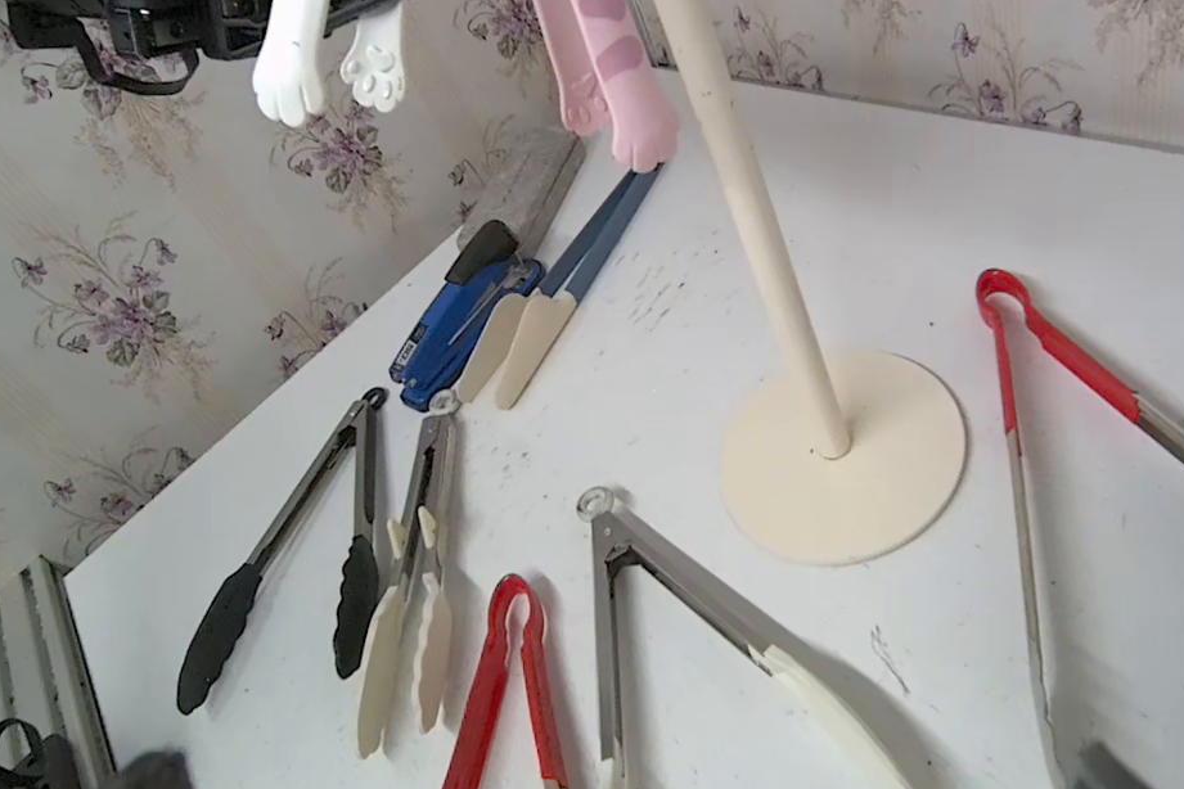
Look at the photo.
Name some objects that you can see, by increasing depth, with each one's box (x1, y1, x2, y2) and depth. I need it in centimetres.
1. metal tongs beige tips: [357, 391, 459, 757], 54.9 cm
2. black tongs: [176, 387, 388, 714], 57.1 cm

